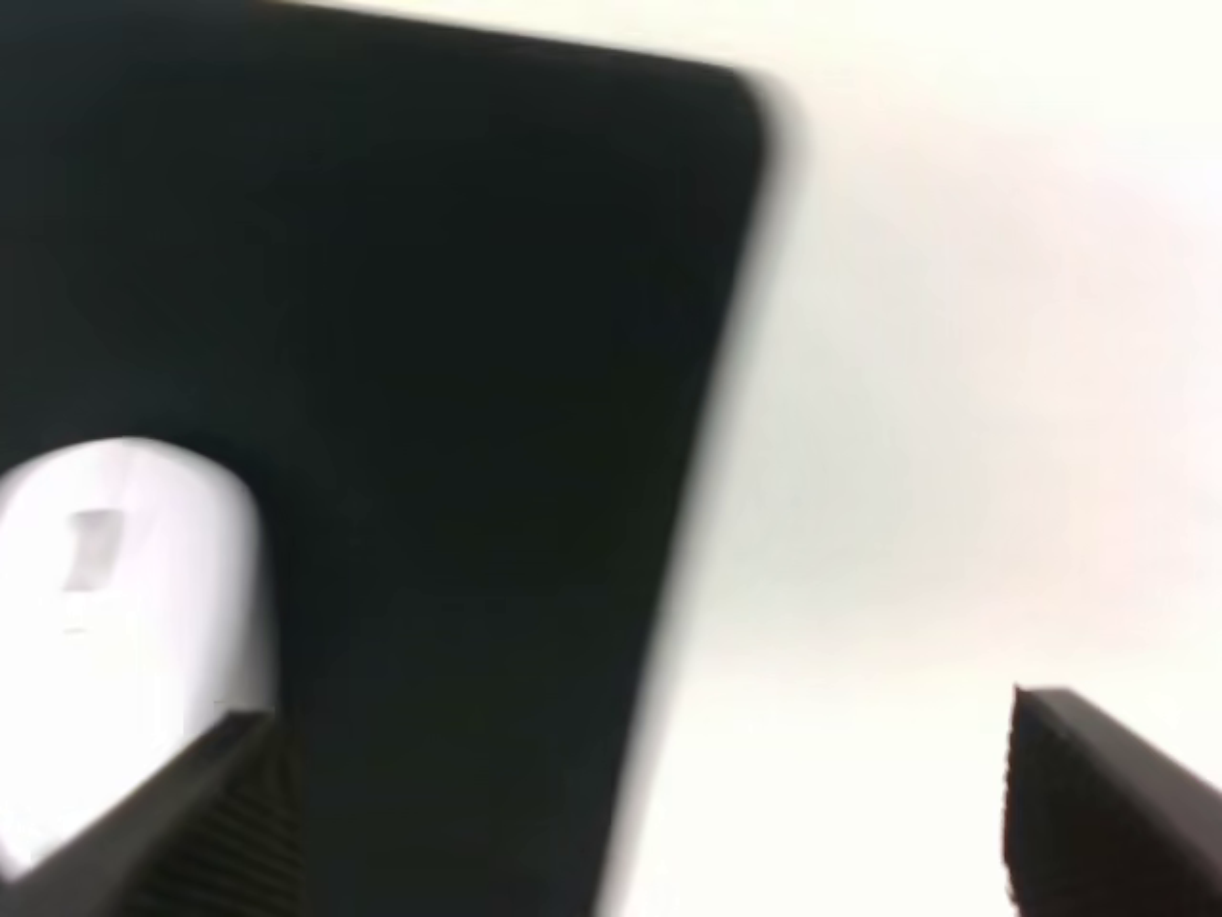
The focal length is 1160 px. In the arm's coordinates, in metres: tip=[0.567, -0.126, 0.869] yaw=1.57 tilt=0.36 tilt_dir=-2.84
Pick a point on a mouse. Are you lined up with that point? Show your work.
Mouse: at (115, 633)
Spot straight below the gripper: (675, 549)
Gap right in the image ≈ -0.132 m
Gap up in the image ≈ -0.020 m
Image right, in the arm's axes = (cos(yaw), sin(yaw)) = (cos(1.57), sin(1.57)) = (0.001, 1.000)
Image up, in the arm's axes = (-sin(yaw), cos(yaw)) = (-1.000, 0.001)
Move = gap right × image right + gap up × image up = -0.132 × (0.001, 1.000) + (-0.020) × (-1.000, 0.001) = (0.020, -0.132) m
Goal = tip + move = (0.567, -0.126) + (0.020, -0.132) = (0.587, -0.258) m
Length of the move = √(0.020² + (-0.132)²) = 0.134 m
Lined up (within 0.02 m)? 0.134 ≥ 0.02, so no
